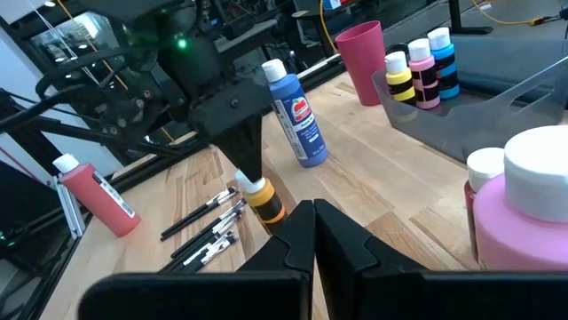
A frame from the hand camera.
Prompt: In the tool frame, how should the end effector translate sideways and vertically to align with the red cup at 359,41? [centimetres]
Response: right by 10.0 / up by 7.4

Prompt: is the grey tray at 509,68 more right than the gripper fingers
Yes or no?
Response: Yes

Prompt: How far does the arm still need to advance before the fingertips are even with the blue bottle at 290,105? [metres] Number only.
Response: 0.301

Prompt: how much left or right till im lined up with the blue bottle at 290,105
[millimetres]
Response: left by 11

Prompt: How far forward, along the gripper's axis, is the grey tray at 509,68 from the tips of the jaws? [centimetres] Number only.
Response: 30.1

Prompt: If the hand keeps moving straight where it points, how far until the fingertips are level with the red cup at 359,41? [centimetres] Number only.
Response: 40.4

